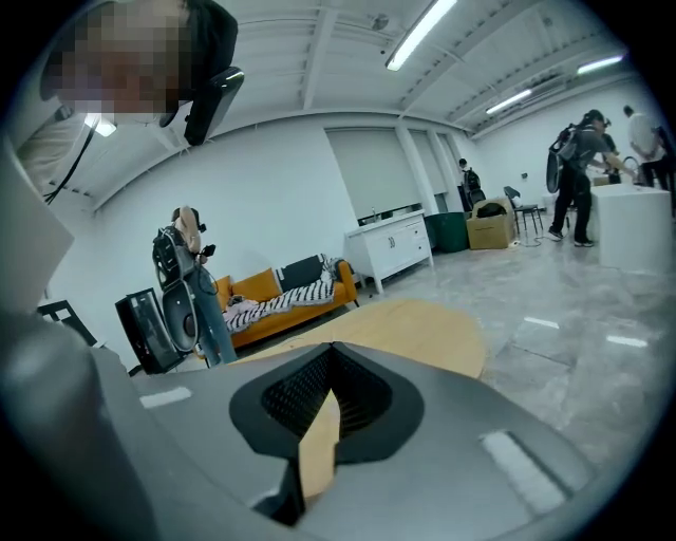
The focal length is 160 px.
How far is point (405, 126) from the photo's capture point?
2465mm

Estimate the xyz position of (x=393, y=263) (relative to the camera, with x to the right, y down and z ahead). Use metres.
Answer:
(0.715, -0.018, 1.878)

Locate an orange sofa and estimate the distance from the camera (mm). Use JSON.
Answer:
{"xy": [255, 287], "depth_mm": 1693}

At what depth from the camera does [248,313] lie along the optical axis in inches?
54.37

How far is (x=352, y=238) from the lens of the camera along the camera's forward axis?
2.03m

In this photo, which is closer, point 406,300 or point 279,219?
point 406,300

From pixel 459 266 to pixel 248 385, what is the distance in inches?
89.49

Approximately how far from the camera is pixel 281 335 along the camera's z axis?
62.16 inches

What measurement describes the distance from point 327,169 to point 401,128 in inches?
77.88

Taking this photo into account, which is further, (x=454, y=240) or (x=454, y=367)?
(x=454, y=240)

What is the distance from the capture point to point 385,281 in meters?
2.20

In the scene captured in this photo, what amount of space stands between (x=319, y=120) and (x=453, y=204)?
3.25 meters

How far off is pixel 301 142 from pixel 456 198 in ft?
11.06

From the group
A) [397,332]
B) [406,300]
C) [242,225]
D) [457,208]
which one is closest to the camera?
[397,332]

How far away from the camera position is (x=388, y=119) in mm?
2338

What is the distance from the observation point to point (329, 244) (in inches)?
83.90

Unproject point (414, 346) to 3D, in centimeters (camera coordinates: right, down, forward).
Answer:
(19.7, 19.9, 34.6)

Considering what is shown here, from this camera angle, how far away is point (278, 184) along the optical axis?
1908 millimetres
